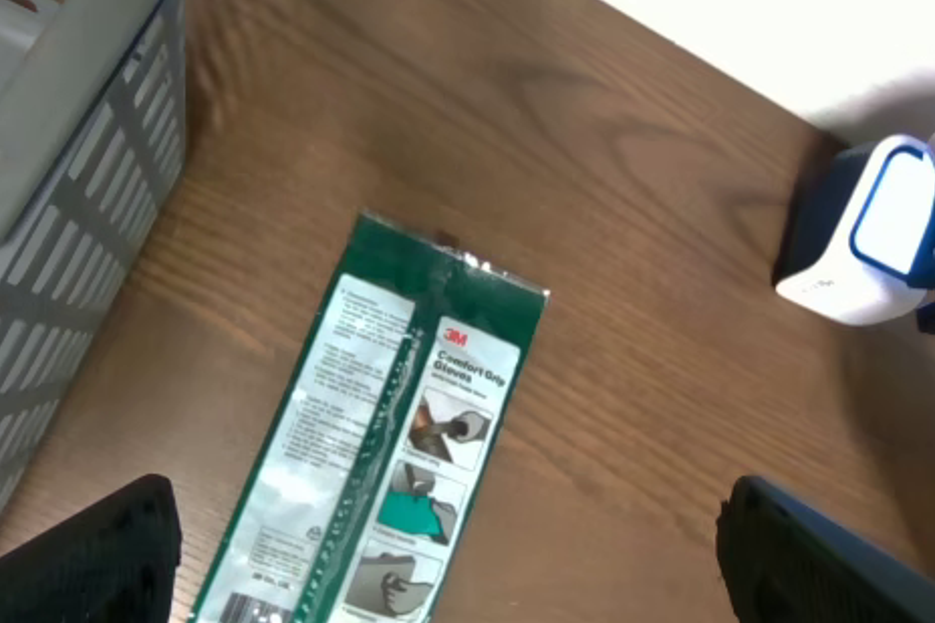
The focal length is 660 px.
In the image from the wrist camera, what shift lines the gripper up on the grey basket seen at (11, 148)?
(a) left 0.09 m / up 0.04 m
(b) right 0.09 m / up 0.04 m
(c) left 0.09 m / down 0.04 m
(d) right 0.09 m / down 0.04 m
a
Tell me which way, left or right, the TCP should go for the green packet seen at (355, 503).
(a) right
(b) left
b
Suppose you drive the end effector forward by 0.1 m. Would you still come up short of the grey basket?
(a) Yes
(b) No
b
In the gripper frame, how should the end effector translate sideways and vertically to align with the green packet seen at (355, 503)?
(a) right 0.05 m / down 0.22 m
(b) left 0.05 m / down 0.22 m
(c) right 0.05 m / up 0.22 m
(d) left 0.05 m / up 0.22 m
b
